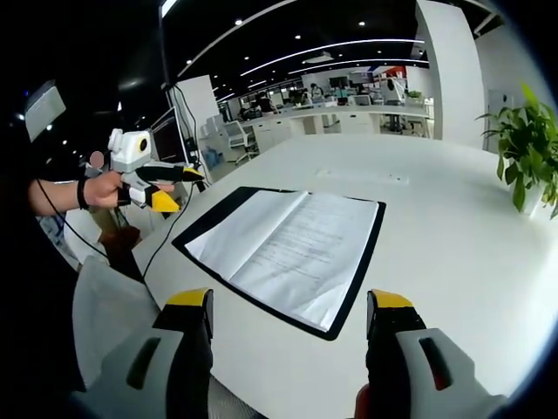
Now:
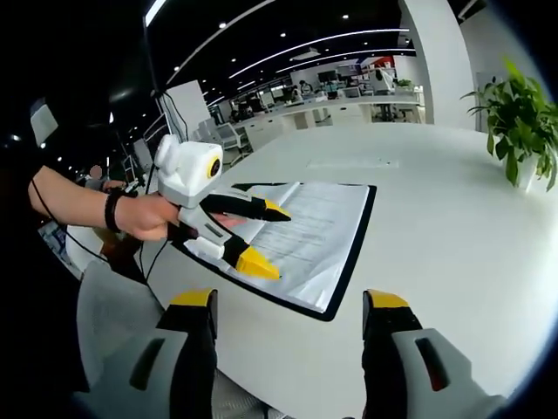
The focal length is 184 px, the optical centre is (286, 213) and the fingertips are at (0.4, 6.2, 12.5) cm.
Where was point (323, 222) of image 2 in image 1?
[330, 237]
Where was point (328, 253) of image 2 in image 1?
[335, 272]
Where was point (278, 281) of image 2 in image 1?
[283, 297]
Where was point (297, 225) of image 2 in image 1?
[304, 239]
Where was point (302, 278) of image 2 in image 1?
[307, 295]
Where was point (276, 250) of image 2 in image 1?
[282, 263]
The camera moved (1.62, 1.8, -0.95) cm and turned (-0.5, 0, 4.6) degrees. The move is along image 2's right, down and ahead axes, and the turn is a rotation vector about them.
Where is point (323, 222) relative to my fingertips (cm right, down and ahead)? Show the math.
Same point in image 1: (330, 237)
Lens distortion: small
With the camera's turn undone = (330, 237) rotated by (0.5, 0, -4.6) degrees = (332, 232)
Parallax in y = 232 - 222 = 10 px
Pixels from centre = 232 - 213 = 19 px
Depth = (focal length × move down - pixels from centre × move ahead) / parallax = (184 × 1.8 - 19 × (-0.95)) / 10 = (331.2 - (-18.05)) / 10 = 349.25 / 10 = 34.9 cm
Right of the camera = (x - centre x) × depth / focal length = (323 - 286) × 34.9 / 184 = 7.0 cm
Down from the camera = (y - centre y) × depth / focal length = (222 - 213) × 34.9 / 184 = 1.7 cm
Offset = (right, down, depth) - fingertips = (7.0, 1.7, 34.9) - (0.4, 6.2, 12.5) = (6.6, -4.5, 22.4) cm
If I closed now, would that point be between the fingertips? no
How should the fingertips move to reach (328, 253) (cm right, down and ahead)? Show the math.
Same point in image 1: (335, 272)
Lens distortion: too large to triangulate
Estimated depth ≈ 27.4 cm
Right of the camera ≈ 6.5 cm
Down from the camera ≈ 6.2 cm
Offset = (right, down, depth) - fingertips = (6.5, 6.2, 27.4) - (0.4, 6.2, 12.5) = (6.1, 0.0, 14.9) cm
If I closed now, would that point be between the fingertips? no
